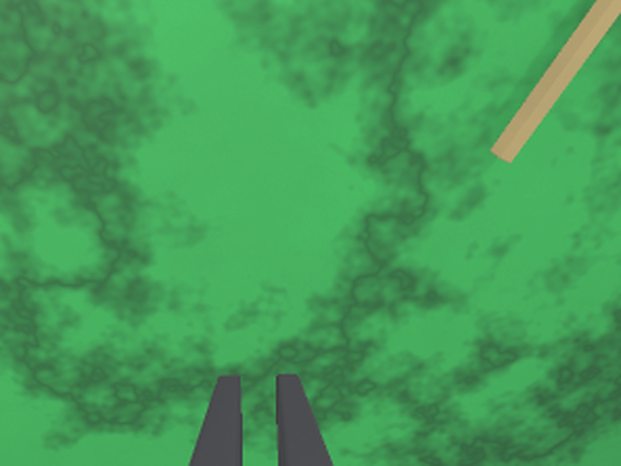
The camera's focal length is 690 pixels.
Query: In terms of distance from the camera, does the point at (289,141) exceed the point at (312,312)? Yes or no?
Result: no
Query: Quick one: depth of the point at (189,393)?
Result: 0.251m
Query: Is the point at (517,11) in excess of 0.4m from the lens? Yes or no?
Result: no
Query: The point at (371,191) closer than 0.4m to the lens? Yes or no?
Result: yes
Query: Tell me the distance between the camera and the point at (40,122).
Result: 0.191m
Query: Estimate the camera's range to the point at (136,166).
Result: 0.202m
